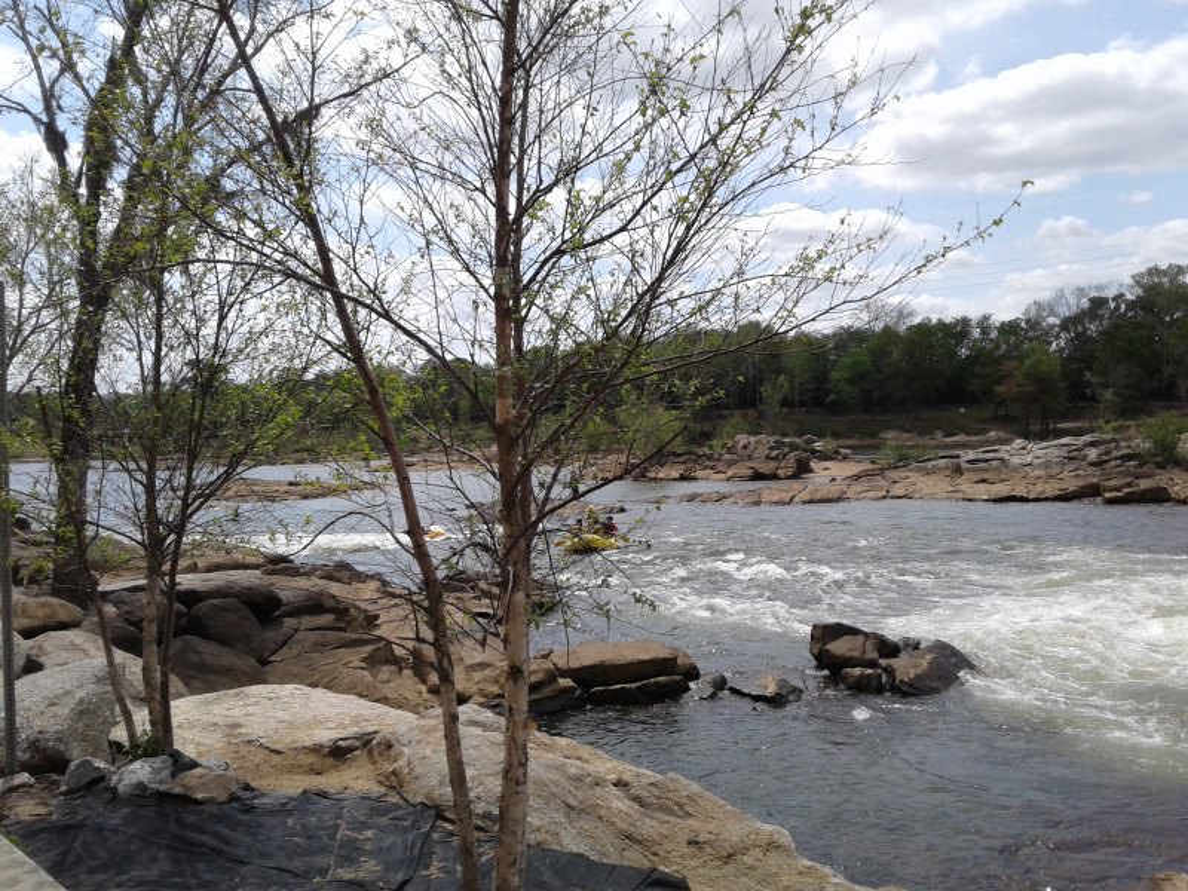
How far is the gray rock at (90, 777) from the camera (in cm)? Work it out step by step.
Opposite edges: (60, 789), (112, 766)
Actual size ~ 34.9 cm
Apparent size = sqrt((112 - 60)**2 + (789 - 766)**2) = 57 px
Focal length ~ 1010 px
Distance = focal length * actual size / apparent size = 1010 * 34.9 / 57 = 618.4 cm
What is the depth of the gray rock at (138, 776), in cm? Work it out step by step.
Opposite edges: (111, 780), (173, 772)
Actual size ~ 37.9 cm
Apparent size = sqrt((173 - 111)**2 + (780 - 772)**2) = 63 px
Distance = focal length * actual size / apparent size = 1010 * 37.9 / 63 = 607.6 cm
